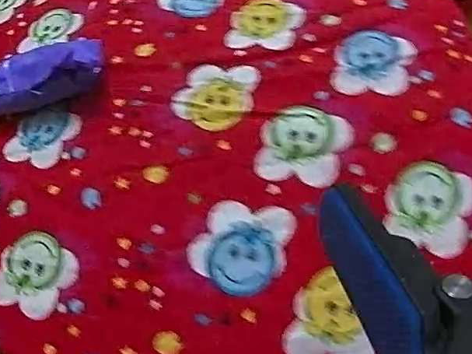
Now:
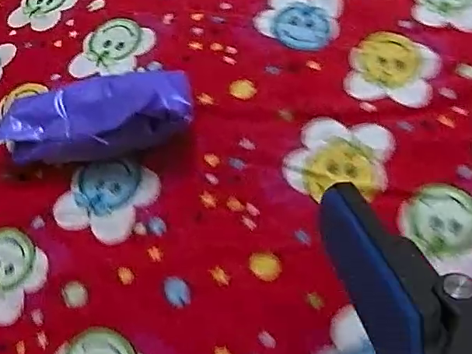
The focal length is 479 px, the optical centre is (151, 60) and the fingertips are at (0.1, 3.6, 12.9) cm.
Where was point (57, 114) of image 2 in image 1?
[4, 77]
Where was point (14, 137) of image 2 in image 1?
out of view
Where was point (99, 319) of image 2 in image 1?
[34, 225]
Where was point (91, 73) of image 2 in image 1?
[32, 49]
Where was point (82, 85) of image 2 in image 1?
[24, 56]
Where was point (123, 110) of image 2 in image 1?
[49, 67]
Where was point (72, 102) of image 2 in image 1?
[15, 66]
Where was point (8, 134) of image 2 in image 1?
out of view
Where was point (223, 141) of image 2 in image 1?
[128, 88]
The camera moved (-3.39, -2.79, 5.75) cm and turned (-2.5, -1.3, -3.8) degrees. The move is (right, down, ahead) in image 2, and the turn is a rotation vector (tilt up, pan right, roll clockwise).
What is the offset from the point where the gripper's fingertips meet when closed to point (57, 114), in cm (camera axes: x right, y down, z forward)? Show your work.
In image 1: (4, 77)
Lens distortion: small
Without the rotation = (4, 77) rotated by (2.5, 1.3, 3.8) degrees = (16, 47)
Disparity in y = 47 - 114 = -67 px
Pixels from centre = 47 - 60 = -13 px
Depth = (focal length * move down - pixels from centre * move ahead) / disparity = (479 * (-2.79) - (-13) * 5.75) / (-67) = (-1336.41 - (-74.75)) / (-67) = -1261.66 / (-67) = 18.8 cm
Right of the camera = (x - centre x) * depth / focal length = (57 - 151) * 18.8 / 479 = -3.7 cm
Down from the camera = (y - centre y) * depth / focal length = (114 - 60) * 18.8 / 479 = 2.1 cm
Offset = (right, down, depth) - fingertips = (-3.7, 2.1, 18.8) - (0.1, 3.6, 12.9) = (-3.8, -1.5, 5.9) cm
Between the fingers? no
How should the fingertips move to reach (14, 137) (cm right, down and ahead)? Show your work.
In image 1: out of view, so can't triangulate
Depth by eye ~ 18.3 cm
Right of the camera ~ -5.5 cm
Down from the camera ~ 3.0 cm
Offset = (right, down, depth) - fingertips = (-5.5, 3.0, 18.3) - (0.1, 3.6, 12.9) = (-5.6, -0.6, 5.4) cm
Between the fingers? no
